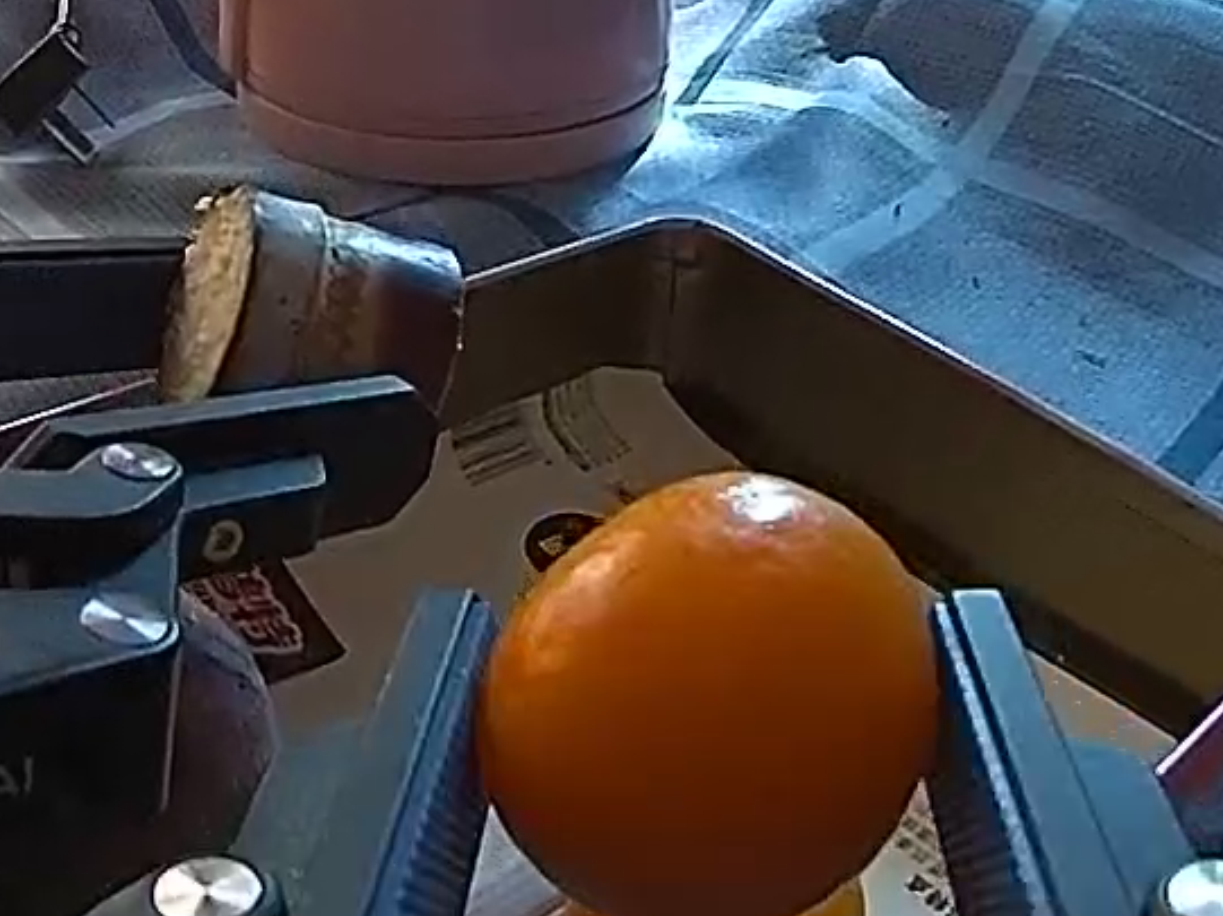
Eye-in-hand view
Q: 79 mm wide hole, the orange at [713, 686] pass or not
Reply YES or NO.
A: YES
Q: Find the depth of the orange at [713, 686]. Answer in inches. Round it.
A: around 4 in
